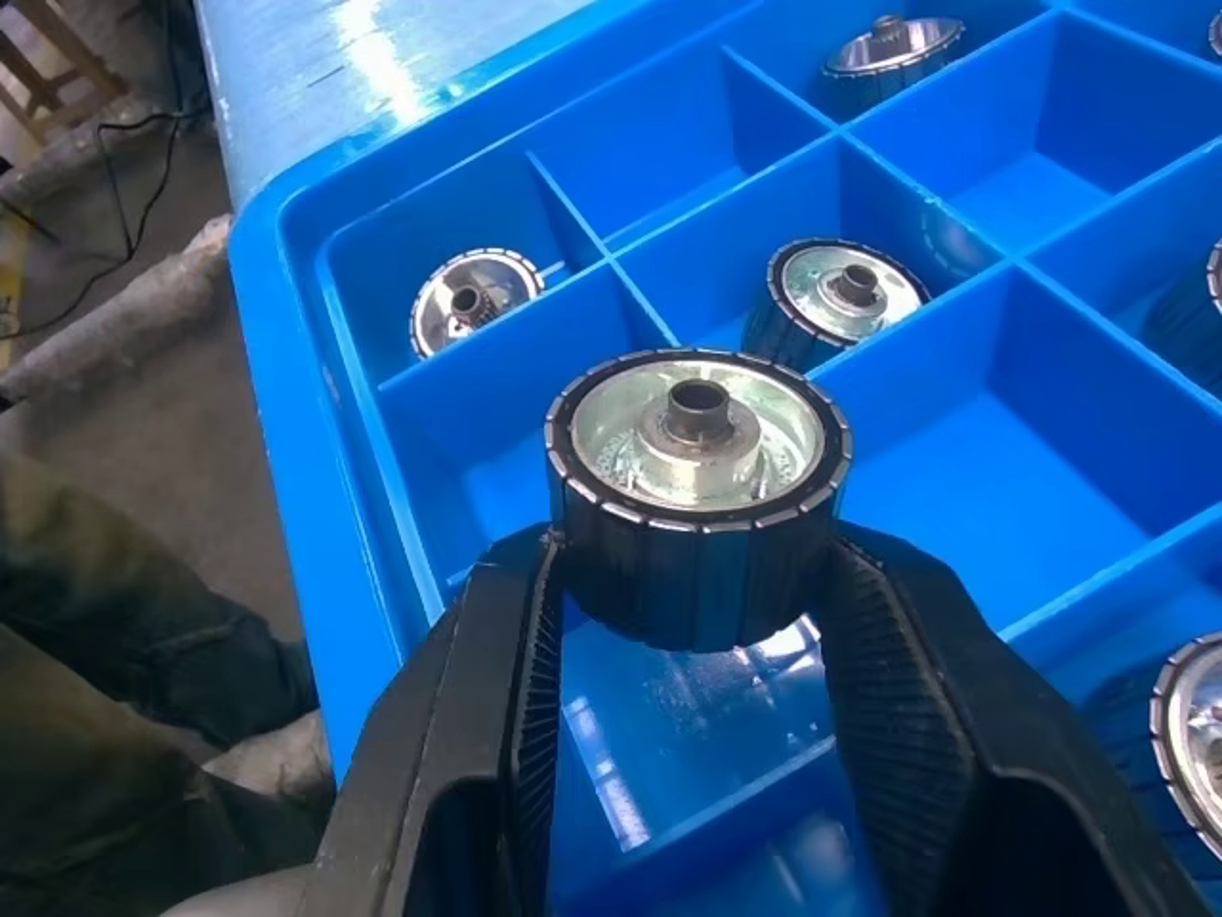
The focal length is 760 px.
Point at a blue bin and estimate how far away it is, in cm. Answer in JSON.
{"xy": [663, 144], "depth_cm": 19.8}
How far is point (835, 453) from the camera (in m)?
0.09
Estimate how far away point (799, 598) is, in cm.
9.3
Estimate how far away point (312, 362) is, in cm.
14.6
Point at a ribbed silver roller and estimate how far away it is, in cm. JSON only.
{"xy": [478, 285], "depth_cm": 17.7}
